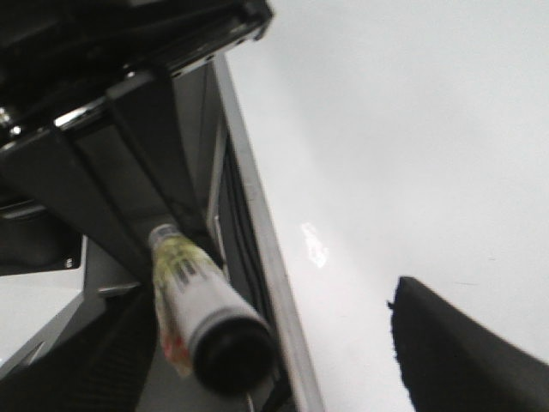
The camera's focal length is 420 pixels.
(1) How far do you reckon the taped marker near <202, 309> is from the surface at <367, 74>?
A: 36.9 centimetres
B: 24.6 centimetres
C: 55.3 centimetres
D: 82.9 centimetres
Solution: A
(2) Determine the distance from the surface at <353, 275> to the surface at <171, 50>.
A: 47.0 centimetres
B: 23.4 centimetres
Solution: B
(3) what depth is the taped marker near <202, 309> at
A: 4.3 centimetres
B: 8.8 centimetres
C: 18.0 centimetres
Solution: B
(4) How far into the scene is the surface at <353, 275>, counting from the camera?
A: 181.0 centimetres
B: 58.2 centimetres
C: 33.0 centimetres
D: 102.6 centimetres
Solution: C
(5) Report the depth value at the surface at <514, 23>.
A: 36.9 centimetres
B: 87.5 centimetres
C: 56.9 centimetres
D: 24.0 centimetres
Solution: A
